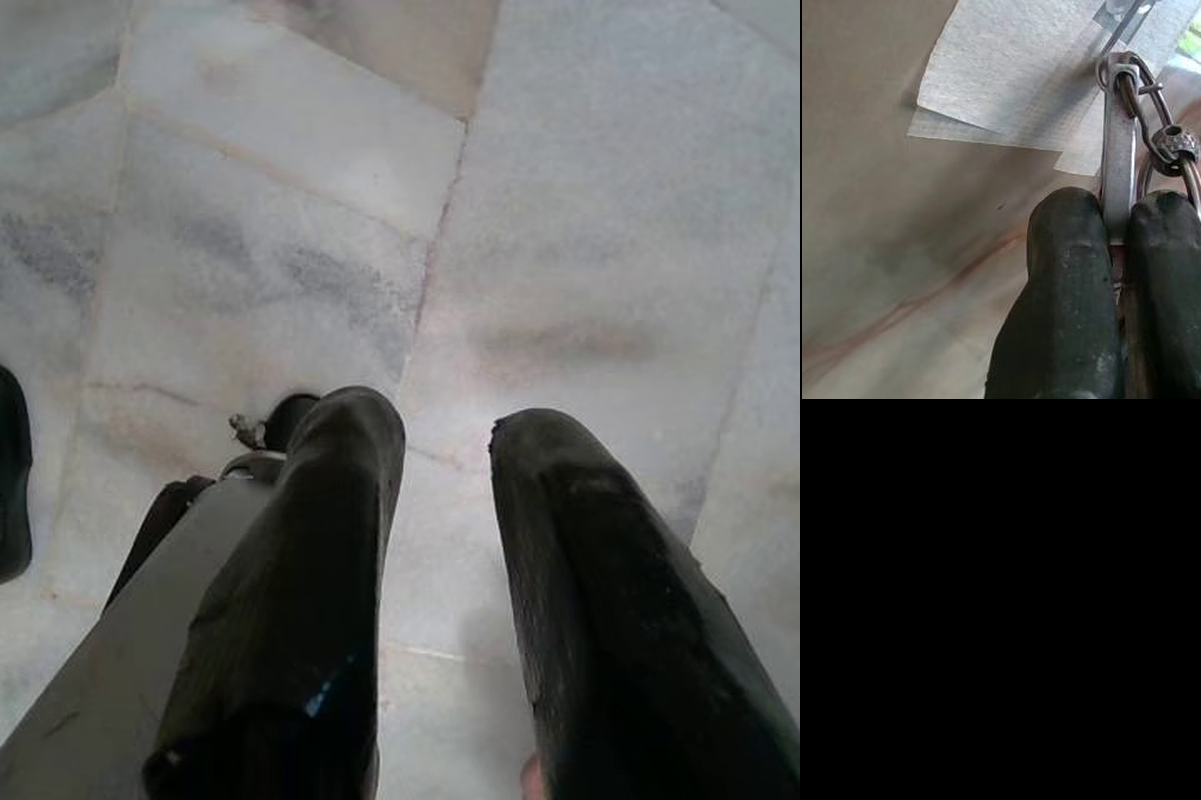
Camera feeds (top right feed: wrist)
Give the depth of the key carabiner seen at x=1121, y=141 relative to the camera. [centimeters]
About 9.8 cm
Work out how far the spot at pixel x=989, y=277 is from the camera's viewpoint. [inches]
About 5.7 in
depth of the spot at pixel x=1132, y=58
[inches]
About 3.9 in
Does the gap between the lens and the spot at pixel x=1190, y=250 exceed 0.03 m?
Yes
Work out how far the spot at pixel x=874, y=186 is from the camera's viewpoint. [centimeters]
About 8.3 cm
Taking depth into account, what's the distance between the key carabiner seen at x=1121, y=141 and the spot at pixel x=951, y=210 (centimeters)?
About 3.8 cm
